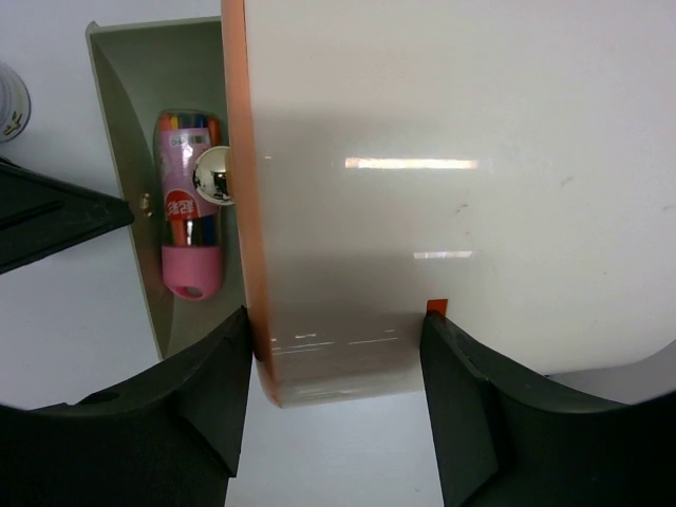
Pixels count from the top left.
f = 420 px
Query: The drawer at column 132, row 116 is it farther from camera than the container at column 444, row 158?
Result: yes
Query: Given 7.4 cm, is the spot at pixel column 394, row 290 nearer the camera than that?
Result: no
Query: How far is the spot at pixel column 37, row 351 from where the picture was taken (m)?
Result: approximately 0.350 m
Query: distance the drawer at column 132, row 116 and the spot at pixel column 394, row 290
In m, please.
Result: approximately 0.238 m
